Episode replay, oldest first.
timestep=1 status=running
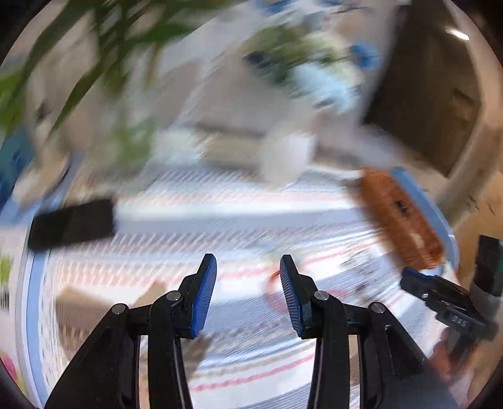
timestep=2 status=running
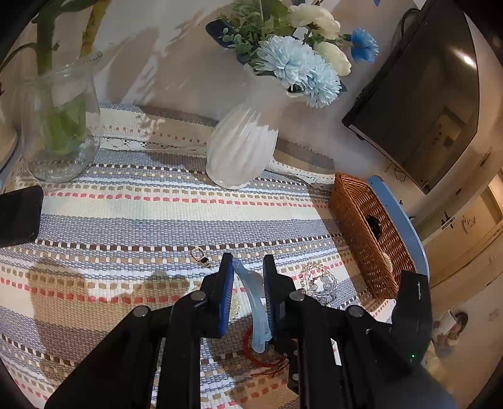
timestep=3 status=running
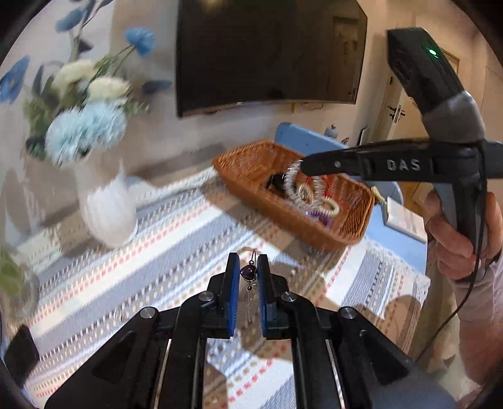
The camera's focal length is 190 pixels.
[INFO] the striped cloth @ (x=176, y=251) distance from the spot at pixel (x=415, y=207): 2.645 m
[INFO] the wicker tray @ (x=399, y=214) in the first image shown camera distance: 0.300 m
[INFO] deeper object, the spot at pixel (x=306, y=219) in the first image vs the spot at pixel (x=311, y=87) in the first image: the spot at pixel (x=306, y=219) in the first image
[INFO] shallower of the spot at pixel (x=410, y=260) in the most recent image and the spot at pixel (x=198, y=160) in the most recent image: the spot at pixel (x=410, y=260) in the most recent image
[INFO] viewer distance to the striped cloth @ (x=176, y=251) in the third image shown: 0.281 m
